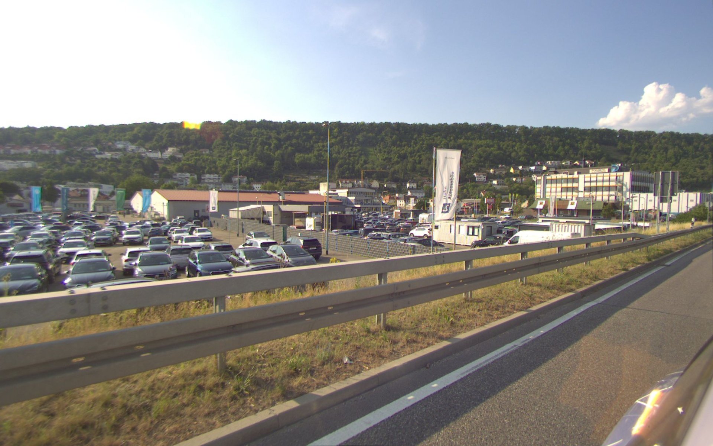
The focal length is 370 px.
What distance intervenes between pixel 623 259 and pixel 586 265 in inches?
115

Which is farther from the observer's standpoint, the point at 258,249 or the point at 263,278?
the point at 258,249

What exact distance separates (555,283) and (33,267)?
1964cm

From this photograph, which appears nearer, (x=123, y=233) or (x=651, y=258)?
(x=651, y=258)

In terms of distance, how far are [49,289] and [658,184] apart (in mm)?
36505

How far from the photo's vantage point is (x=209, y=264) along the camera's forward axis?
18.6m

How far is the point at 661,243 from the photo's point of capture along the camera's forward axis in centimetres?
1603

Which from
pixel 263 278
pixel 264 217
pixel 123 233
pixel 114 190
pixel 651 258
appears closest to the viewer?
pixel 651 258

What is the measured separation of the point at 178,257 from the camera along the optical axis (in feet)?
73.0

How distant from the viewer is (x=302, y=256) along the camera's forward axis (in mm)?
21071

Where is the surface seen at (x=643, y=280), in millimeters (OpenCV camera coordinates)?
(6529, 1337, 8245)

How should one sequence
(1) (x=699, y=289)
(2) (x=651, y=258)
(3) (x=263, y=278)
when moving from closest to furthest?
(1) (x=699, y=289) < (2) (x=651, y=258) < (3) (x=263, y=278)

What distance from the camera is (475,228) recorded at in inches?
1631

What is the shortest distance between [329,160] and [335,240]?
9120mm

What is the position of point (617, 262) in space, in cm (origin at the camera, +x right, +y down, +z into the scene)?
(734, 116, 1020)

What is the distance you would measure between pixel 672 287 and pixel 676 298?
4.25 ft

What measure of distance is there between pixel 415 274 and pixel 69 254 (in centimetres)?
2822

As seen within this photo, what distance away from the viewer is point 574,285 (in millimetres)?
7012

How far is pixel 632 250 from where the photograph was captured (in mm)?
13244

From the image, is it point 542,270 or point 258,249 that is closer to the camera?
point 542,270

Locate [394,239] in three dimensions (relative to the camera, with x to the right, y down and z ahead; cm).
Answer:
(363, 170, 3148)

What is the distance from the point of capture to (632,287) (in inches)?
298

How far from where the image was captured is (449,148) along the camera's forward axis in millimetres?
21261
